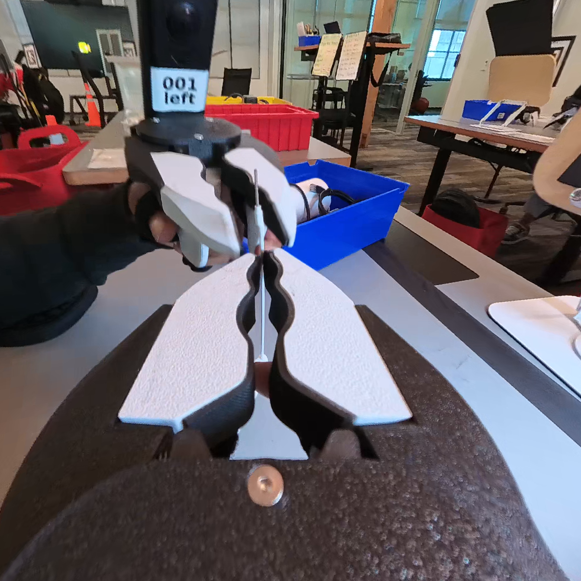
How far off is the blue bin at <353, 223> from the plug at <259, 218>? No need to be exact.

It's about 343 millimetres.

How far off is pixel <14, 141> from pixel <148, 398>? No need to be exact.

It's about 5107 millimetres.

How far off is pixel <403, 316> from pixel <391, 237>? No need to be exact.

It's about 230 millimetres.

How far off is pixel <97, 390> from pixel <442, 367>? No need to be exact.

It's about 348 millimetres.

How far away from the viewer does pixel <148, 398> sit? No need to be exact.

The depth is 66 millimetres.

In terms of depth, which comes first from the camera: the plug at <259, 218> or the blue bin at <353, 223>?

That's the plug.

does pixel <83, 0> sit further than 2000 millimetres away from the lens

yes

